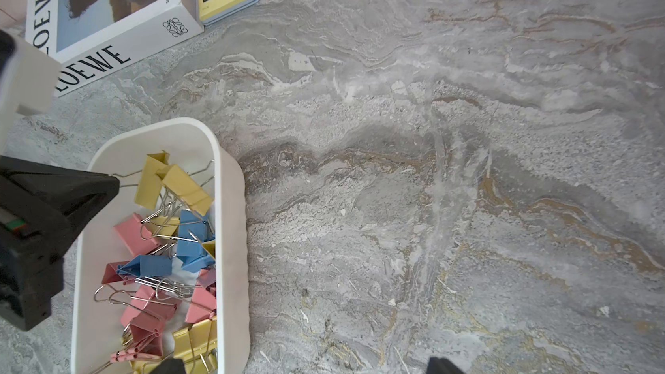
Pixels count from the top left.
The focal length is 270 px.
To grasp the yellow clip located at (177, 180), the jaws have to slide left.
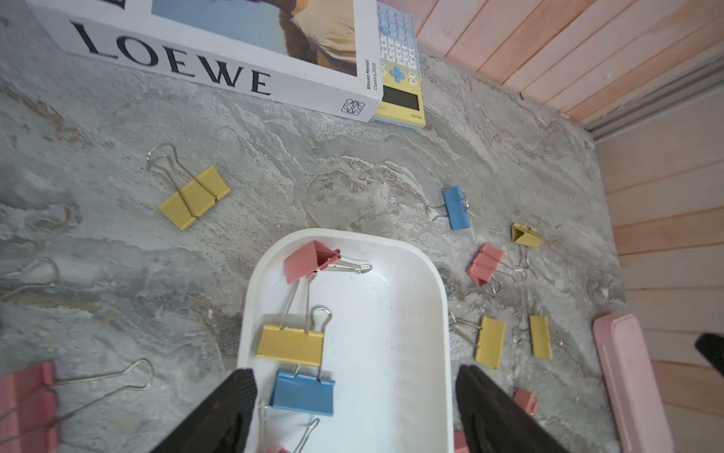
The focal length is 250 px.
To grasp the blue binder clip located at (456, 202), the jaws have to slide right.
